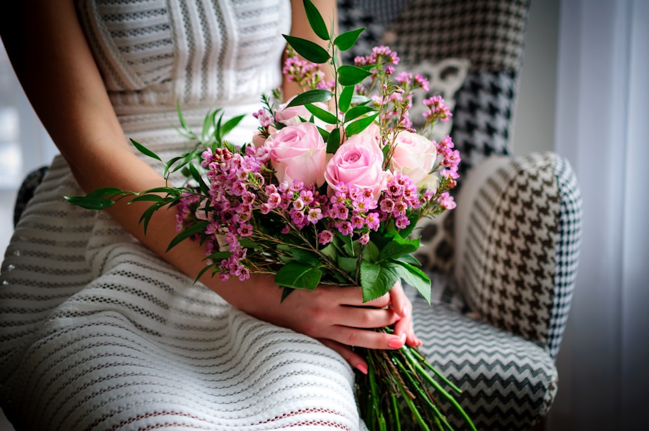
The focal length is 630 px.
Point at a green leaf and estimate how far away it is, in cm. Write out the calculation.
Position in the image: (90, 202)
Endpoints: (65, 198), (114, 204)
Span in the image = √((114 − 65)² + (204 − 198)²) = 49 px
True span ≈ 5.3 cm
Distance = focal length × true span / span in the image = 630 × 5.3 / 49 = 68.1 cm
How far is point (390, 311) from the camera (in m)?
0.78
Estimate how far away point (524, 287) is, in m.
0.96
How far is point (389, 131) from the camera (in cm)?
69.0
